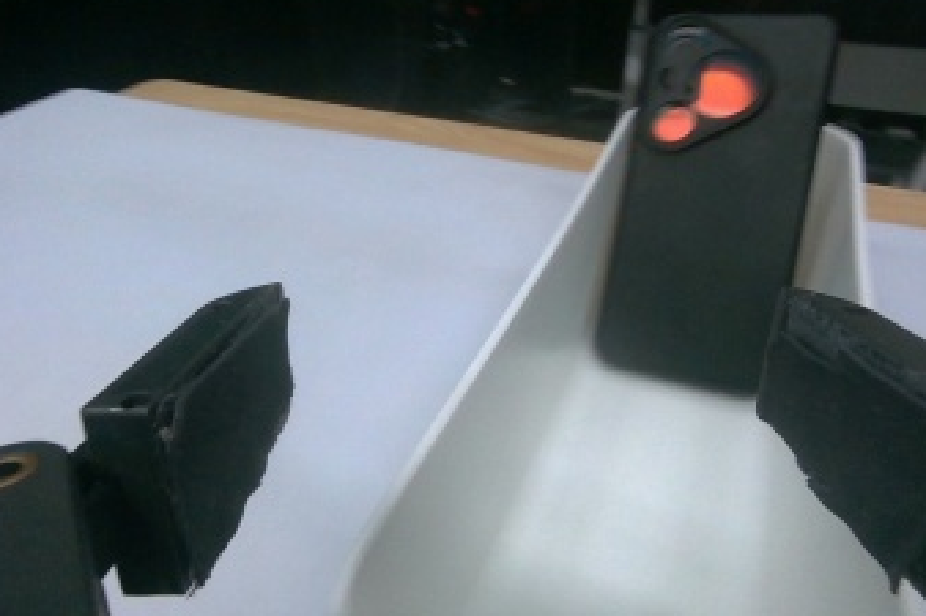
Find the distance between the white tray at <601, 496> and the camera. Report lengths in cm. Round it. 23 cm.
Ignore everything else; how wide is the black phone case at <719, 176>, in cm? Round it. 7 cm.
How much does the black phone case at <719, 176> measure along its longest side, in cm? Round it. 16 cm.
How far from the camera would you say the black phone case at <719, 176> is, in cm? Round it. 26 cm.
